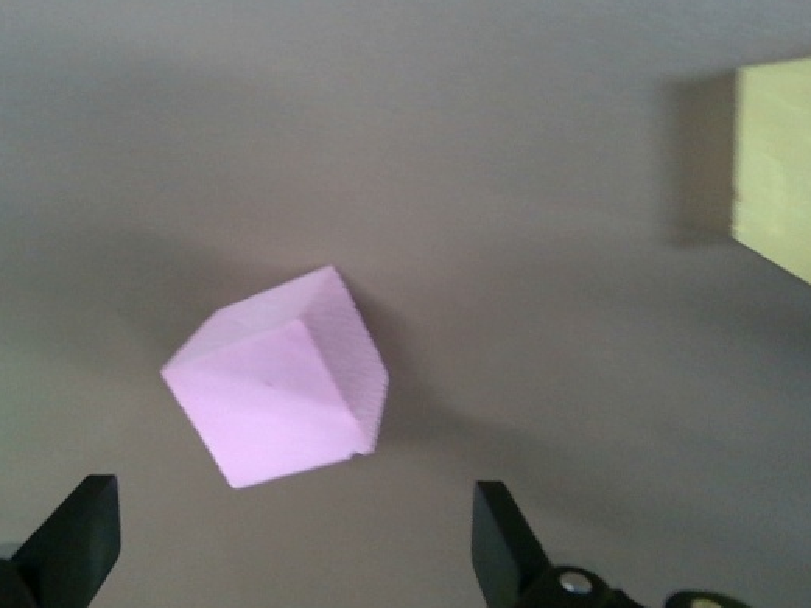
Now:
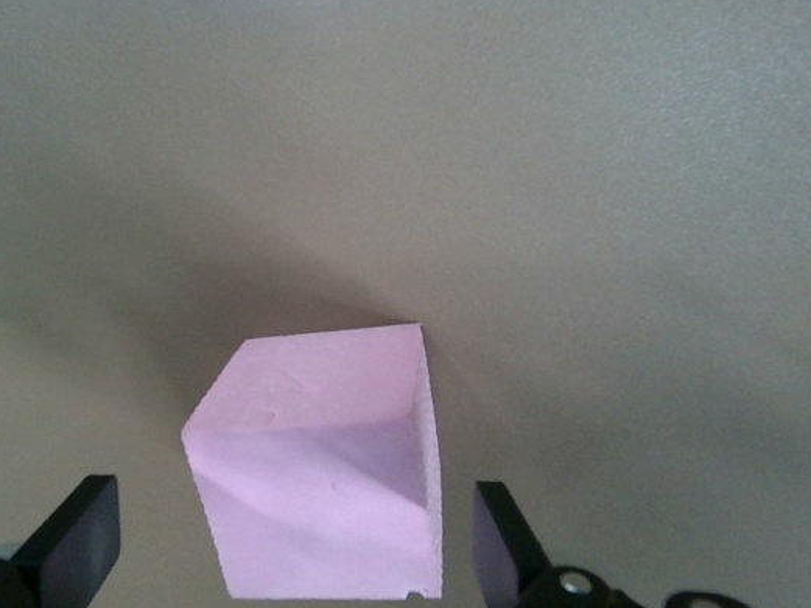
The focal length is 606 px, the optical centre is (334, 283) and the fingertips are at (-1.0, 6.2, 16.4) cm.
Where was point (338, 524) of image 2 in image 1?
[285, 411]
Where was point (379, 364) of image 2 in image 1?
[298, 296]
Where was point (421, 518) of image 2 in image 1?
[337, 393]
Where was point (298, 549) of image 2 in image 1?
[264, 438]
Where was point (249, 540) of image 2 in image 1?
[231, 439]
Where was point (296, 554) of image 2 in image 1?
[264, 442]
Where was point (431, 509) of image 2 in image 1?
[350, 388]
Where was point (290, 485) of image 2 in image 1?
[243, 391]
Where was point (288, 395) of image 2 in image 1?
[232, 332]
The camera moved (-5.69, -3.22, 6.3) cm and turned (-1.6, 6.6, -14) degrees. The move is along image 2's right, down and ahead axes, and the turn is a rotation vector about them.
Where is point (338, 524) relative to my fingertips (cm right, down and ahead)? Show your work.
Same point in image 1: (285, 411)
Lens distortion: small
Corrected for the turn = (285, 411) rotated by (1.6, -6.6, 14) degrees = (187, 371)
Shift in y = 371 - 524 = -153 px
Pixels from centre = 371 - 283 = 88 px
Depth = (focal length × move down - pixels from centre × move ahead) / shift = (606 × (-3.22) - 88 × 6.3) / (-153) = (-1951.32 - 554.4) / (-153) = -2505.72 / (-153) = 16.4 cm
Right of the camera = (x - centre x) × depth / focal length = (338 - 334) × 16.4 / 606 = 0.1 cm
Down from the camera = (y - centre y) × depth / focal length = (524 - 283) × 16.4 / 606 = 6.5 cm
Offset = (right, down, depth) - fingertips = (0.1, 6.5, 16.4) - (-1.0, 6.2, 16.4) = (1.1, 0.3, 0.0) cm
Between the fingers? yes
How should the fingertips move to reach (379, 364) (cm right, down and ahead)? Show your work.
Same point in image 1: (298, 296)
Lens distortion: small
Corrected for the turn = (298, 296) rotated by (1.6, -6.6, 14) degrees = (228, 261)
Shift in x = 228 - 379 = -151 px
Pixels from centre = 228 - 334 = -106 px
Depth = (focal length × move right - pixels from centre × move ahead) / shift = (606 × (-5.69) - (-106) × 6.3) / (-151) = (-3448.14 - (-667.8)) / (-151) = -2780.34 / (-151) = 18.4 cm
Right of the camera = (x - centre x) × depth / focal length = (379 - 334) × 18.4 / 606 = 1.4 cm
Down from the camera = (y - centre y) × depth / focal length = (364 - 283) × 18.4 / 606 = 2.5 cm
Offset = (right, down, depth) - fingertips = (1.4, 2.5, 18.4) - (-1.0, 6.2, 16.4) = (2.4, -3.7, 2.0) cm
Between the fingers? no
